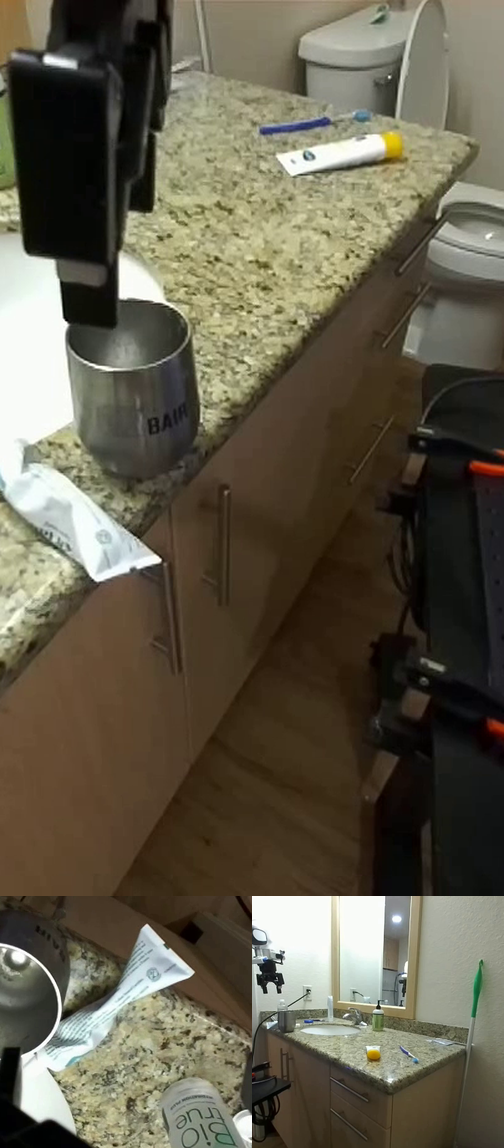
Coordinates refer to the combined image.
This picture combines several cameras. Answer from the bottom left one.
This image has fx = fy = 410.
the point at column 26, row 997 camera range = 34.6 cm
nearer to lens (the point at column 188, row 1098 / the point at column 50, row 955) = the point at column 50, row 955
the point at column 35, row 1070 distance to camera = 38.7 cm
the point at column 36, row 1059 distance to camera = 37.6 cm
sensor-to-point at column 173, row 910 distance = 120.1 cm
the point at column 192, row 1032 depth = 39.2 cm
